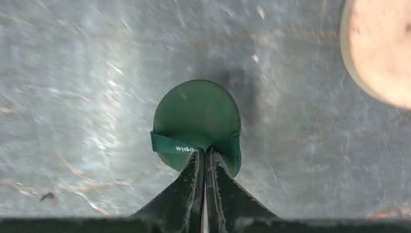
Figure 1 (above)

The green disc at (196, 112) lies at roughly 6.1 inches from the camera.
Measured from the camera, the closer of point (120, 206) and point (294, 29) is point (294, 29).
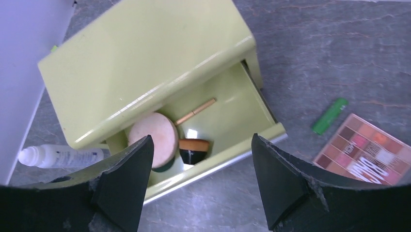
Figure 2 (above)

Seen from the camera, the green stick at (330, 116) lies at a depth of 13.1 inches.
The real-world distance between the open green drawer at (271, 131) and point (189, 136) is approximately 5.4 inches.
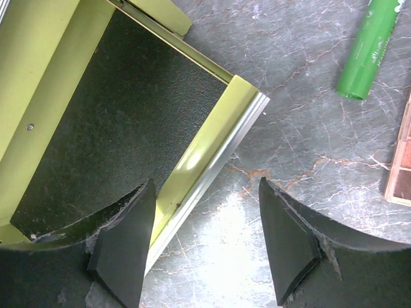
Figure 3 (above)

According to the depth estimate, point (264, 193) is 5.4 inches from the camera.
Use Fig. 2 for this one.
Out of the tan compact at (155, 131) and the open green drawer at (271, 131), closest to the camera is the open green drawer.
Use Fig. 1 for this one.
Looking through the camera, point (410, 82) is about 6.7 inches away.
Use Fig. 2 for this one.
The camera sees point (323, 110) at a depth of 13.9 inches.
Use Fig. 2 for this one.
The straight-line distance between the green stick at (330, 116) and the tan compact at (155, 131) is 11.0 inches.
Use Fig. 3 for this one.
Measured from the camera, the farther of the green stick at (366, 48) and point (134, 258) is the green stick at (366, 48).
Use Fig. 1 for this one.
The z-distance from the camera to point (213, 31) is 7.3 inches.
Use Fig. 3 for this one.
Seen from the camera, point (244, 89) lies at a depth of 5.2 inches.
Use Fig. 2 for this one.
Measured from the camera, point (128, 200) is 4.0 inches away.
